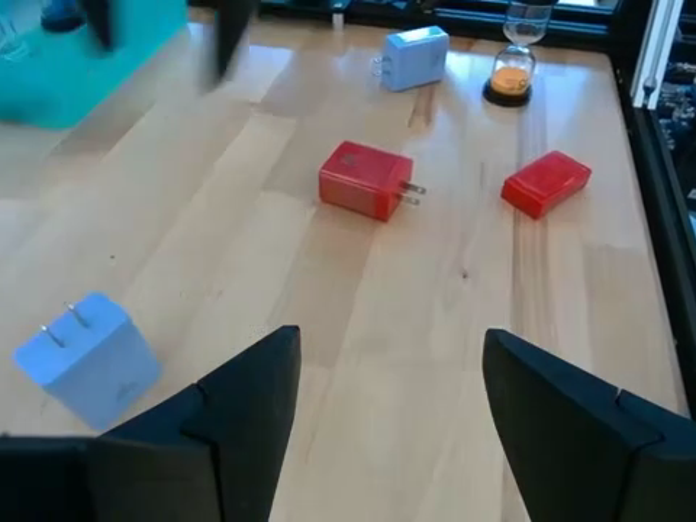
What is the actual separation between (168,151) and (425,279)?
0.241 meters

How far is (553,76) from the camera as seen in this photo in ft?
1.582

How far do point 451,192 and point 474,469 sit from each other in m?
0.204

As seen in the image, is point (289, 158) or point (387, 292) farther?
point (289, 158)

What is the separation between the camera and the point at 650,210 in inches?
13.88

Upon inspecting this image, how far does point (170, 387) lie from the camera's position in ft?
0.828

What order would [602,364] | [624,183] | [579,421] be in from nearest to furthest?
[579,421] < [602,364] < [624,183]

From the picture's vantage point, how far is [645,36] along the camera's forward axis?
0.440 metres

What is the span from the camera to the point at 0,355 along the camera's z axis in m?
0.264

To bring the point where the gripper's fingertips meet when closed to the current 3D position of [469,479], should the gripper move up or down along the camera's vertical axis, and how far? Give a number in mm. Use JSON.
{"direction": "down", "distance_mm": 85}

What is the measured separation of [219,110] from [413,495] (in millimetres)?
359

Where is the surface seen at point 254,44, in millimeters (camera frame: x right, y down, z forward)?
(-104, -240, 520)

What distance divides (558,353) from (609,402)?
0.718ft

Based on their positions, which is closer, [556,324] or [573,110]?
[556,324]

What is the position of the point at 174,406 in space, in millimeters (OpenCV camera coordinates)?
(-25, 21, 66)

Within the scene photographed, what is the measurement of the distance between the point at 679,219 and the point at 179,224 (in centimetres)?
36.2

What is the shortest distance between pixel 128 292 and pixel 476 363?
21.7cm

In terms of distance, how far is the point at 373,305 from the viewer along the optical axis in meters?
0.290

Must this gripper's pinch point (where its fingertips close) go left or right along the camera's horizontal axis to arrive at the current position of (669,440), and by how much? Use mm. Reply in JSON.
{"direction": "right", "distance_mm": 31}

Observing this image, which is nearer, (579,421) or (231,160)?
(579,421)

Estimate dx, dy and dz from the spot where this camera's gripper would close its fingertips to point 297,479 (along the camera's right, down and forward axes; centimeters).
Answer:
(-3.4, 8.4, 11.3)

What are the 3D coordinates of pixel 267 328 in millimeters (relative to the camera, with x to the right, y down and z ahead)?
(-48, 40, 278)

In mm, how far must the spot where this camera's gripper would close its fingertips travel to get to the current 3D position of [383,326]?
171

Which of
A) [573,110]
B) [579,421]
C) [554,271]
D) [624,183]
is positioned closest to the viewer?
[579,421]

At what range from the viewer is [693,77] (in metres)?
0.505

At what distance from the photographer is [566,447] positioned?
0.234ft

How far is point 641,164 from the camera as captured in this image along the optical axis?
0.387 metres
